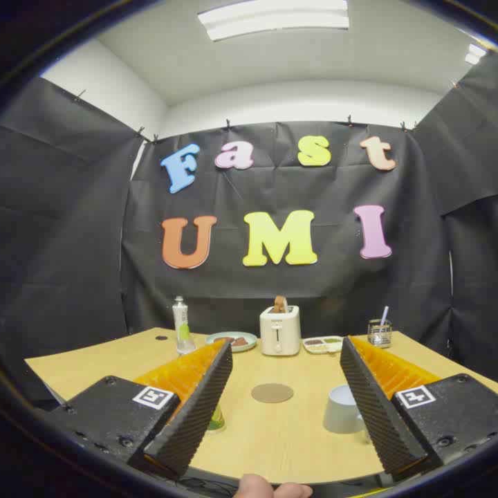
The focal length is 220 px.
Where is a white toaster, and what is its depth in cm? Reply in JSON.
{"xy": [281, 330], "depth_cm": 68.2}
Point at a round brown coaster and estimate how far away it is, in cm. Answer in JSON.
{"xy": [272, 392], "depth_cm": 42.1}
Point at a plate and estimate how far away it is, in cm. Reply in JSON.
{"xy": [251, 342], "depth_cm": 80.2}
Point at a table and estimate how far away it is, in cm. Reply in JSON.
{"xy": [125, 364], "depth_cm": 44.8}
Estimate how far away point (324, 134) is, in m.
1.128
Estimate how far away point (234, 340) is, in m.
0.799
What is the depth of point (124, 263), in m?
0.986
